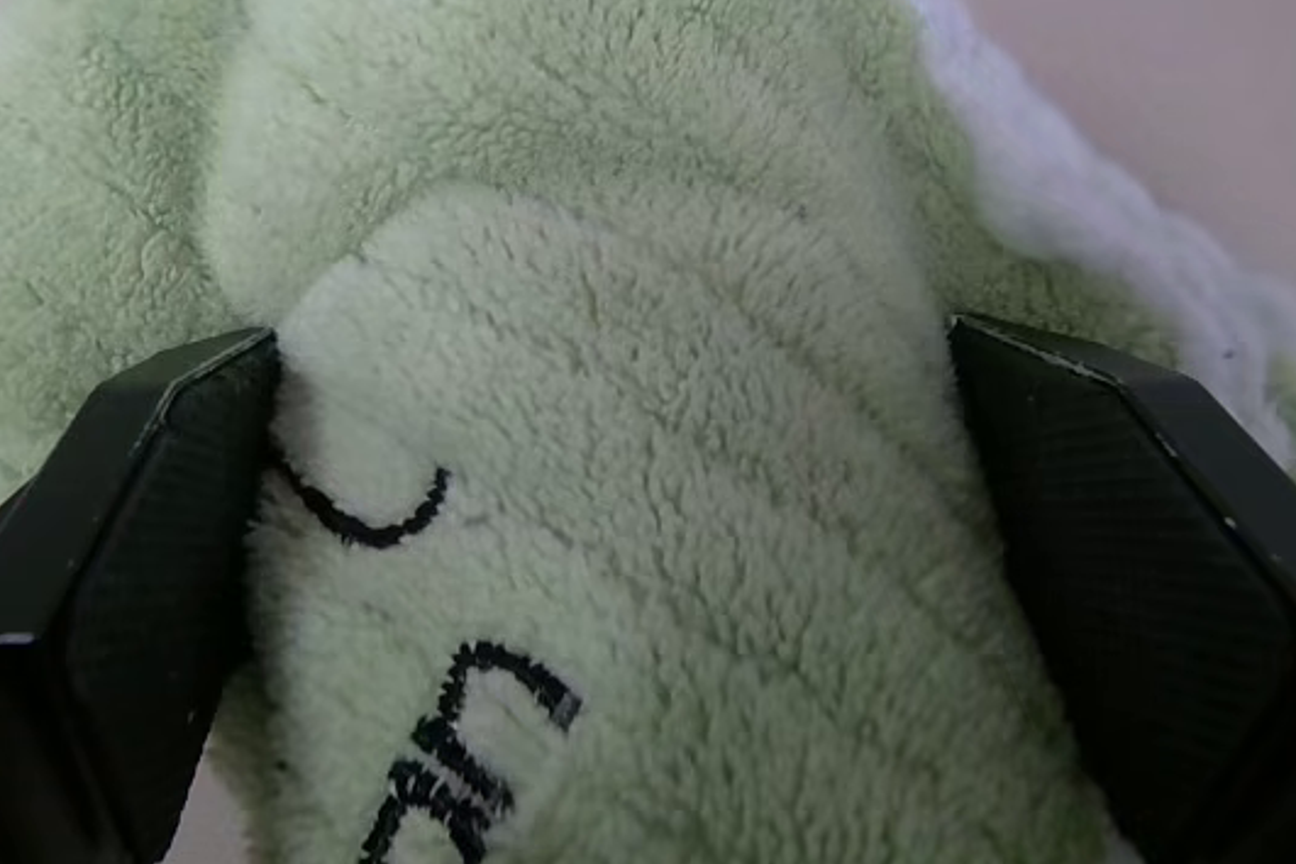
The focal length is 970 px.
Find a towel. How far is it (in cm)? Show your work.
Position in the image: (560, 84)
Opposite edges: (216, 760), (970, 21)
Size in pixels = √((970 - 216)² + (760 - 21)²) = 1056 px
True size ≈ 10.2 cm
Distance = focal length · true size / size in pixels = 970 · 10.2 / 1056 = 9.4 cm
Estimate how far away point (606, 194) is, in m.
0.085
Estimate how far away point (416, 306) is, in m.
0.083
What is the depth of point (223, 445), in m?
0.077
